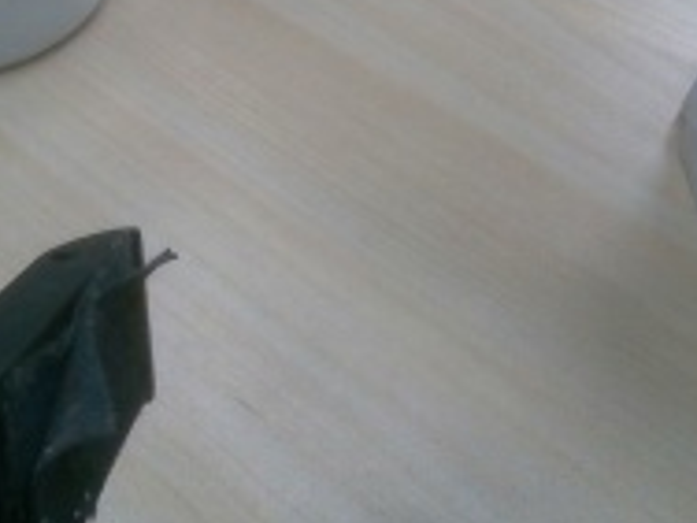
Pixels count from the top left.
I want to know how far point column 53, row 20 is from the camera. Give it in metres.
0.211 metres, roughly.

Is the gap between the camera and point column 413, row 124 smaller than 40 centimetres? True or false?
True.

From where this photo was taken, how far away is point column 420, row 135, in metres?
I'd say 0.204 metres.

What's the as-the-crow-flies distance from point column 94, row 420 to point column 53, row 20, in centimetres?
approx 16.2 centimetres

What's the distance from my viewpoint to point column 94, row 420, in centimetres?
Maybe 8.0 centimetres.

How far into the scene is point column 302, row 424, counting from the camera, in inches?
Roughly 6.2 inches.

